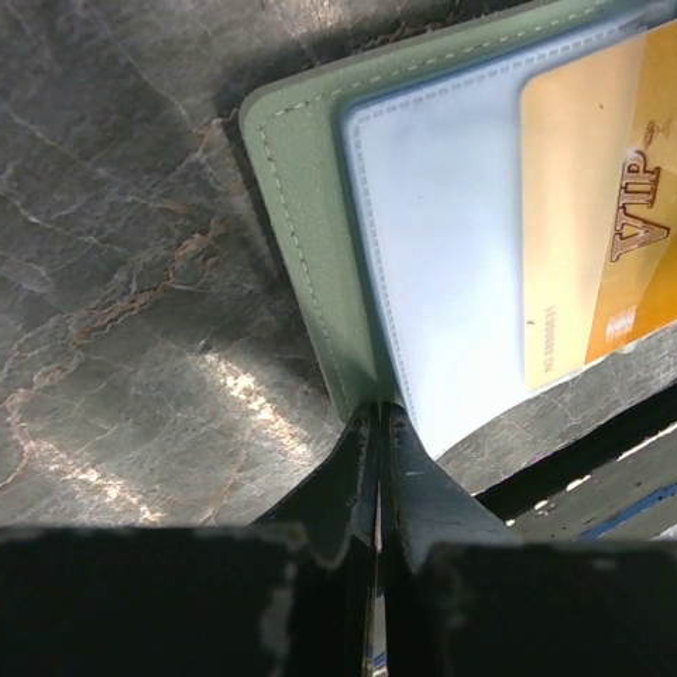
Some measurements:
Q1. Should the TCP slide left or right to align with the orange credit card?
A1. right

Q2. How far forward, along the gripper's axis, is the orange credit card from the tips of the jaws (cm)? Just the number.
A2. 2.3

